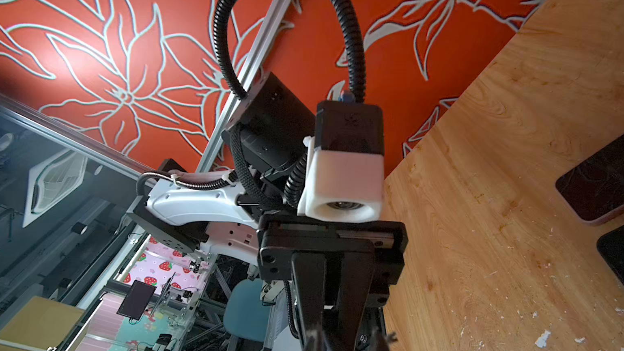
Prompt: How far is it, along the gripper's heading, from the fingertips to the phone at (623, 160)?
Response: Around 0.216 m forward.

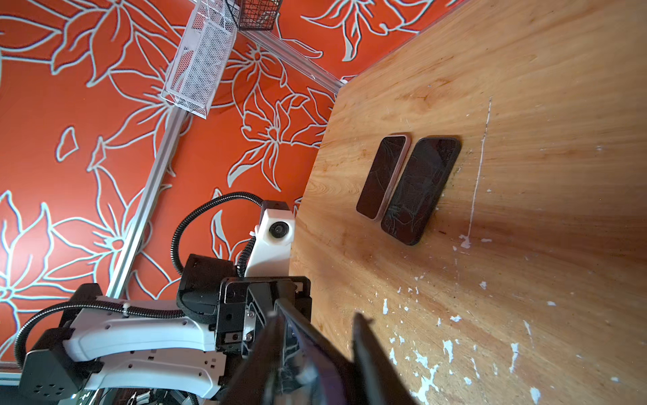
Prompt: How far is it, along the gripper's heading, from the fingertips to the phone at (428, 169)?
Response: Around 0.245 m forward.

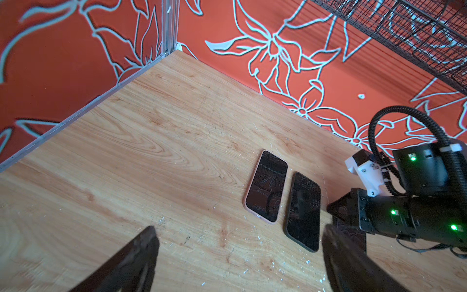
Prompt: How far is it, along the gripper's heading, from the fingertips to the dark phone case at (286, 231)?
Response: Around 0.142 m forward.

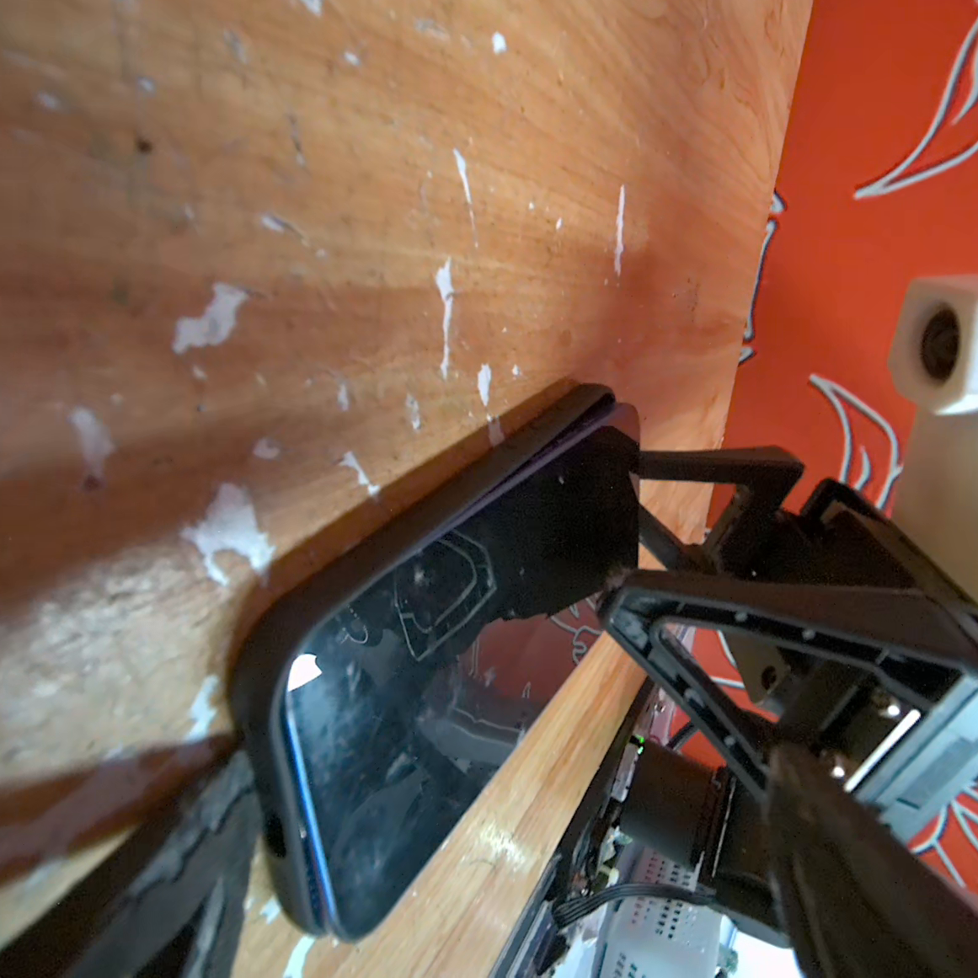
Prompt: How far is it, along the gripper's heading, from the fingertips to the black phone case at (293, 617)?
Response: Around 0.011 m forward.

